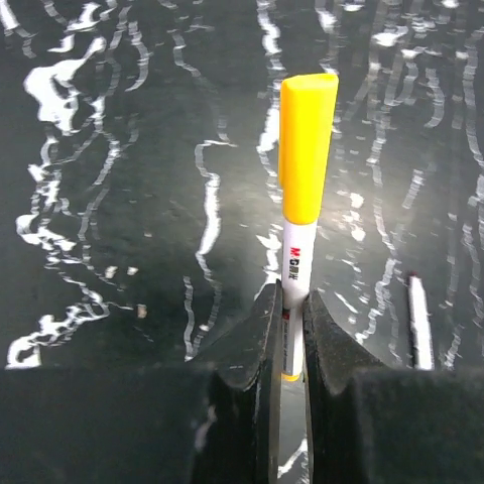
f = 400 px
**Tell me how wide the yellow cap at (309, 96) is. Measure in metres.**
Around 0.012 metres across.

